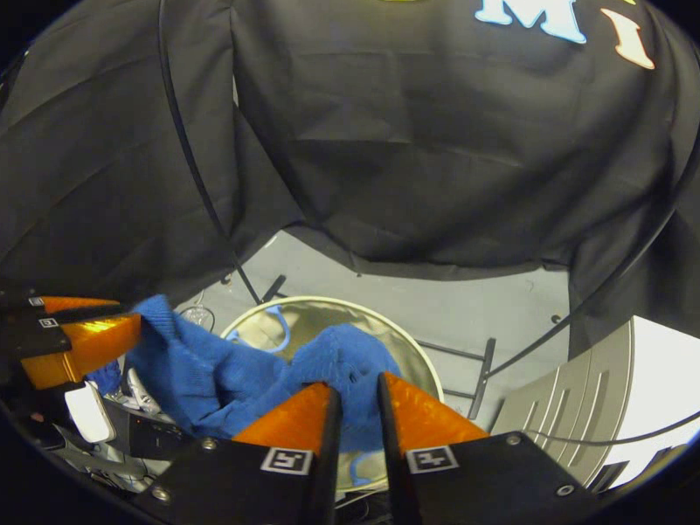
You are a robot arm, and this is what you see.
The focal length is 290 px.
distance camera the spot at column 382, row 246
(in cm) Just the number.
108.4

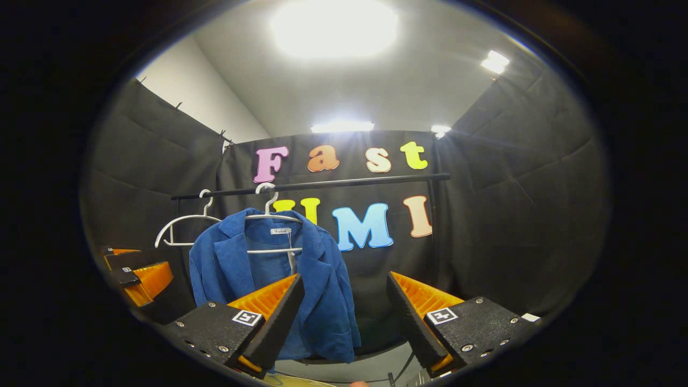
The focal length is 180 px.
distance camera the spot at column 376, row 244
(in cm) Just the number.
102.1

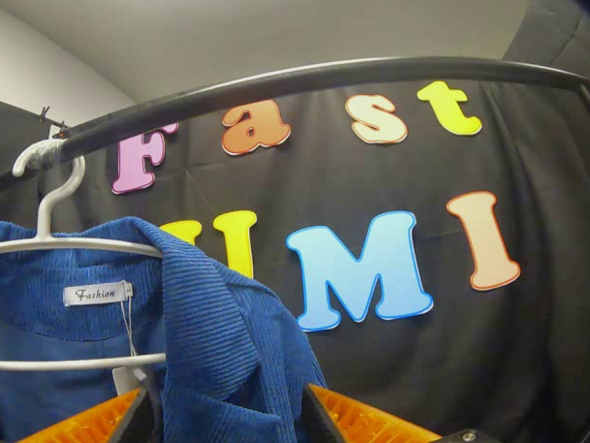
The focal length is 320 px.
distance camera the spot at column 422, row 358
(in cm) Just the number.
70.9

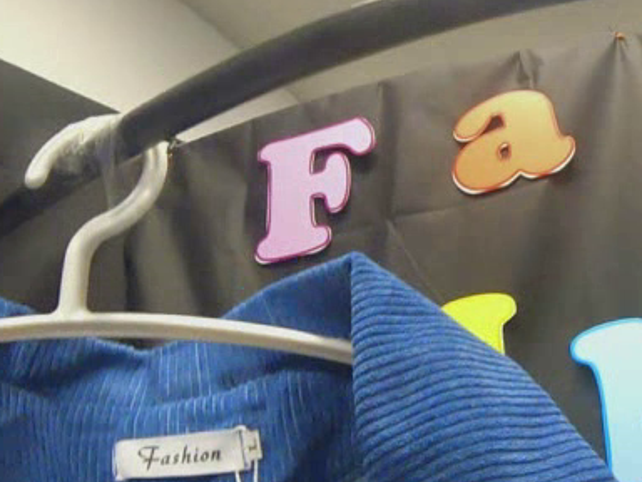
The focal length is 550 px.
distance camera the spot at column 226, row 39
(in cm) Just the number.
257.8

